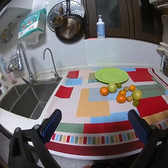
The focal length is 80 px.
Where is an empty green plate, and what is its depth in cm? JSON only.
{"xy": [111, 75], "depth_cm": 51.7}
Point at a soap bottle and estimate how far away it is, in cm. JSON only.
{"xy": [100, 27], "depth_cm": 44.7}
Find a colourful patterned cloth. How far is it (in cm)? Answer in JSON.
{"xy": [93, 110], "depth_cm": 29.8}
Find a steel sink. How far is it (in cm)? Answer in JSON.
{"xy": [26, 99], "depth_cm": 42.8}
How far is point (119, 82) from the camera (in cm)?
40.7
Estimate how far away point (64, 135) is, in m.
0.21
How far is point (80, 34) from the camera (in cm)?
44.3
